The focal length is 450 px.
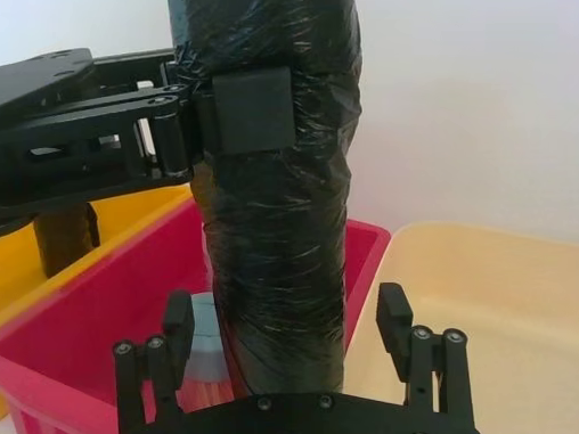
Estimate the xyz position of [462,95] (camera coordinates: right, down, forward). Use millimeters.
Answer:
(151, -107, 397)

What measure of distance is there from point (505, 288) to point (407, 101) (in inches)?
7.22

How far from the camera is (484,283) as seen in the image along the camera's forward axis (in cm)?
39.2

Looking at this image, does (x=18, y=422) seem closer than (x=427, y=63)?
Yes

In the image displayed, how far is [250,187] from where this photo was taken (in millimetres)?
112

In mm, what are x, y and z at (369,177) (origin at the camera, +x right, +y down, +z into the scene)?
(82, -41, 464)

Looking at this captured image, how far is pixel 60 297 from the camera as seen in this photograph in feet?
0.887

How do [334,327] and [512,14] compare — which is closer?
[334,327]

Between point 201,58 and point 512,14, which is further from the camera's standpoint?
point 512,14

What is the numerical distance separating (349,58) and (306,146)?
2.3cm

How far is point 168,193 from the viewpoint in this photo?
16.95 inches

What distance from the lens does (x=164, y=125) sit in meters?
0.091

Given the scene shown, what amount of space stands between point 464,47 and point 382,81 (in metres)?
0.073

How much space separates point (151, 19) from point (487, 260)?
0.402 m

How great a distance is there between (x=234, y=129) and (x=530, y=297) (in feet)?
1.189

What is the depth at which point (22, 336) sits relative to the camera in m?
0.247

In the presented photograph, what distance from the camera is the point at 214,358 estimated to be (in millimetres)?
222

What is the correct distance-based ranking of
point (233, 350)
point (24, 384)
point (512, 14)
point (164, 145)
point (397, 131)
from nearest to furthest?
point (164, 145)
point (233, 350)
point (24, 384)
point (512, 14)
point (397, 131)

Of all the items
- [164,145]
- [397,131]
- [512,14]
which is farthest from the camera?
[397,131]

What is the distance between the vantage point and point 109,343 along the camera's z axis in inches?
12.72

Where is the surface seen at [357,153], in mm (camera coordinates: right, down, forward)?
(68, -65, 457)

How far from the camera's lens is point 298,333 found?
13.7 centimetres

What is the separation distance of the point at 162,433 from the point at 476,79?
0.379 meters
